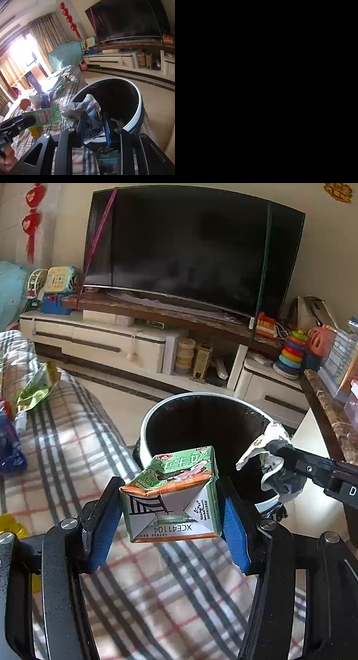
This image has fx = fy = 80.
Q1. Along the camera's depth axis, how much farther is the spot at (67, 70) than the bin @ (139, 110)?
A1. The additional distance from the camera to the spot at (67, 70), beyond the bin @ (139, 110), is 52.0 centimeters.

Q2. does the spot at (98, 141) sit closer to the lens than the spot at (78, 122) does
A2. No

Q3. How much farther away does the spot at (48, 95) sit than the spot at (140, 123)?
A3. How much farther the spot at (48, 95) is than the spot at (140, 123) from the camera: 22.7 centimeters.

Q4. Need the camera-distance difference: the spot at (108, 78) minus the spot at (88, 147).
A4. The extra depth of the spot at (108, 78) over the spot at (88, 147) is 11.4 centimeters.

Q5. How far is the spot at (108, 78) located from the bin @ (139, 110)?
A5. Taking depth into account, the spot at (108, 78) and the bin @ (139, 110) are 15.6 centimeters apart.

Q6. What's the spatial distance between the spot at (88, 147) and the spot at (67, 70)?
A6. The direct distance between the spot at (88, 147) and the spot at (67, 70) works out to 59.0 centimeters.

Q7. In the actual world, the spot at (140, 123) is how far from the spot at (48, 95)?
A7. The 3D distance between the spot at (140, 123) and the spot at (48, 95) comes to 37.8 centimeters.

